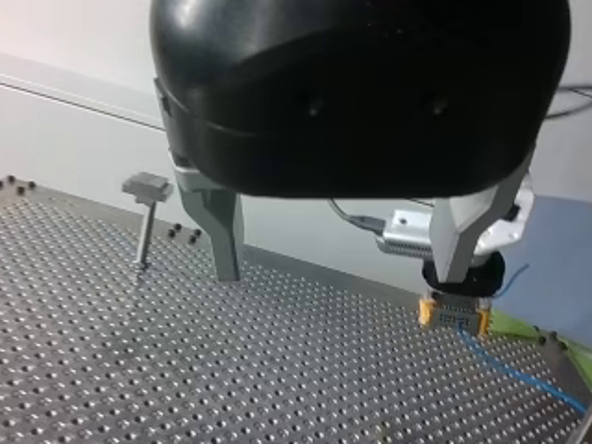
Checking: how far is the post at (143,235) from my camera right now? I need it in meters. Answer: 0.648
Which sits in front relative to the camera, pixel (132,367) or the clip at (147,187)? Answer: pixel (132,367)
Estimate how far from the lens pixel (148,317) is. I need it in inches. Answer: 22.2
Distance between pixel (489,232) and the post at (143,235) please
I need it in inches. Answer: 15.6
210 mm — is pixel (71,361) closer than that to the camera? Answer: no
